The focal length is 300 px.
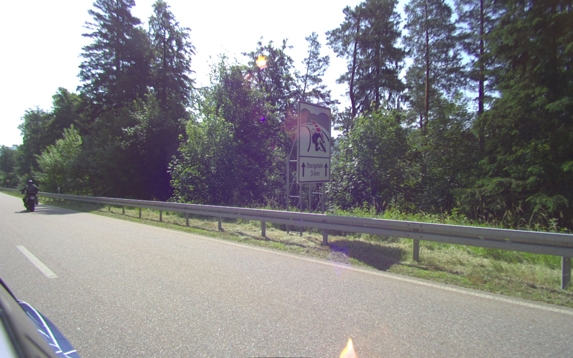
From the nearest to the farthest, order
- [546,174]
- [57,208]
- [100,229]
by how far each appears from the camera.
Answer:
[100,229] < [546,174] < [57,208]

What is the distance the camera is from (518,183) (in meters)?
11.7

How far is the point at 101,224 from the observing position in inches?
447

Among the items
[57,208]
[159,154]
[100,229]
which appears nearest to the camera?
[100,229]

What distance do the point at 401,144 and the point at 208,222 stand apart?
30.4ft

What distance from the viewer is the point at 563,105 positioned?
10.1 meters

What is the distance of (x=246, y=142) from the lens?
810 inches

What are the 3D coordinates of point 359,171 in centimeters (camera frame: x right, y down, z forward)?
(344, -29, 1320)

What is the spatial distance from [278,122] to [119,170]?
42.8 ft

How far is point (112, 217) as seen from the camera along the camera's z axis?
543 inches

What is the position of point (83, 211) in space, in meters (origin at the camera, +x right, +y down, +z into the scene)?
(-11.53, 1.86, 17.28)

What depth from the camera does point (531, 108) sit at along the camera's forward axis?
1107cm

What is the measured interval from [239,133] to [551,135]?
16.6m

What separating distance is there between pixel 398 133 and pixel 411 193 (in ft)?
8.91

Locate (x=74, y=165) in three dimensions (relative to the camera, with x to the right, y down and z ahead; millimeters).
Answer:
(-19193, -1115, 27545)

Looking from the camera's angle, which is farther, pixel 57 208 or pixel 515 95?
pixel 57 208

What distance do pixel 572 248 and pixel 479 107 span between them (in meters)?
23.6

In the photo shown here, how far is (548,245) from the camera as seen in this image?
13.7 feet

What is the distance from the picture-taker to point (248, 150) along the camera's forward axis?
19225 millimetres

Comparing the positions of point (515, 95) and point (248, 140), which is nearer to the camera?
point (515, 95)

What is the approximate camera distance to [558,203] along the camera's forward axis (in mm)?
9855

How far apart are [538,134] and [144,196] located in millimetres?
28483

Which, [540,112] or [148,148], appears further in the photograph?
[148,148]
